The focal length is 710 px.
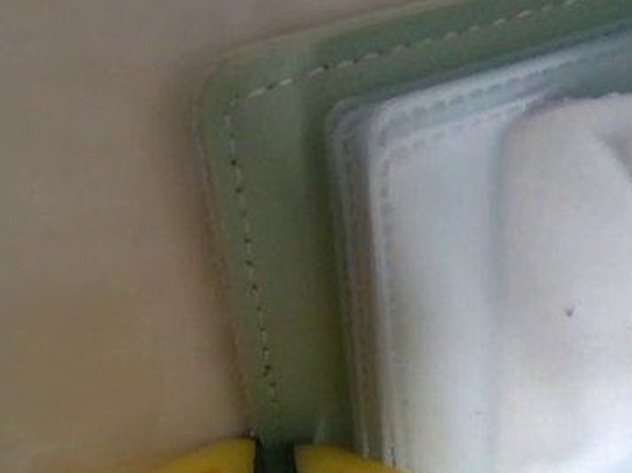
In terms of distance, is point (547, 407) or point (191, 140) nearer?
point (191, 140)

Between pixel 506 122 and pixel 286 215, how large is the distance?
0.081 feet

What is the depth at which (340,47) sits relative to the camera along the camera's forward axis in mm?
69

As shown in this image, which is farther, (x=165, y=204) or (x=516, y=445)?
(x=516, y=445)

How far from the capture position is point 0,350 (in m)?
0.071

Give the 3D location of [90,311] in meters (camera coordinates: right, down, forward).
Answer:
(-0.024, 0.008, 0.073)

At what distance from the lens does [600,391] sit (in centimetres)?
9.3

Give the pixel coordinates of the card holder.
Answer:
(275,232)

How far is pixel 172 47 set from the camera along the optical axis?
64 mm

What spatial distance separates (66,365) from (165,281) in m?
0.014

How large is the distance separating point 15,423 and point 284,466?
3.3cm

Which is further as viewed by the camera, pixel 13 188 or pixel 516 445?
pixel 516 445

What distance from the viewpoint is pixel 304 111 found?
0.228 ft

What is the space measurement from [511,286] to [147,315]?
1.62 inches

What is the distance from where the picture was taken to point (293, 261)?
0.250ft

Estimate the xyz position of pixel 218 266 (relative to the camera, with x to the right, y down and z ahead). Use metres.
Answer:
(-0.011, 0.003, 0.076)

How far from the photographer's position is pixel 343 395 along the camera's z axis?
3.39 inches

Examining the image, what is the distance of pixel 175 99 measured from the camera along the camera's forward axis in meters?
0.067
